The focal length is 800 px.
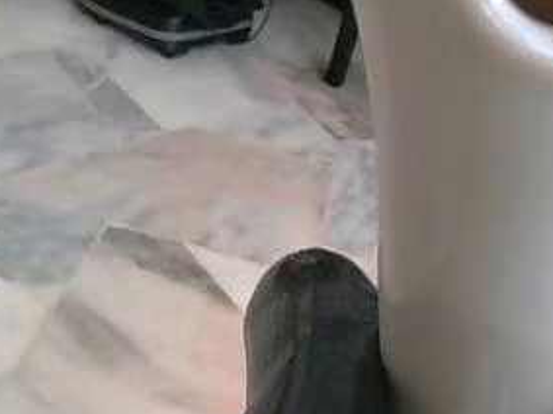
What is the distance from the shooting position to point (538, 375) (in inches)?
2.74

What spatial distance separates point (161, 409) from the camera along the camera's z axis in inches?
39.20

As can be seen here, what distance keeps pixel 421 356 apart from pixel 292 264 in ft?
0.111

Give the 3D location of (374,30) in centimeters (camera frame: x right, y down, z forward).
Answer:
(0.8, -1.3, 6.1)

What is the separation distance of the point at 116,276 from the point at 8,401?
0.815 feet

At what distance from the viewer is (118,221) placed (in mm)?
1249

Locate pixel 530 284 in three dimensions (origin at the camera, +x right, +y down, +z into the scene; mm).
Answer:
(21, 6, 64)

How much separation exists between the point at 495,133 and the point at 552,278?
1.4cm

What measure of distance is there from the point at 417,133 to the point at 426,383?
2.5 centimetres

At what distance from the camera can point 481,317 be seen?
0.066 metres

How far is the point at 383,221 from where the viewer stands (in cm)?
7.0

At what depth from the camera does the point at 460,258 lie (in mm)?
64

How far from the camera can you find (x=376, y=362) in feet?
0.261

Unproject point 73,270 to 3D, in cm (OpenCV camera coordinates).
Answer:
(-27.5, 9.0, 115.2)

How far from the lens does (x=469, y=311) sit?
0.217 ft

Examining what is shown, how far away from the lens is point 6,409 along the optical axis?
0.958 m
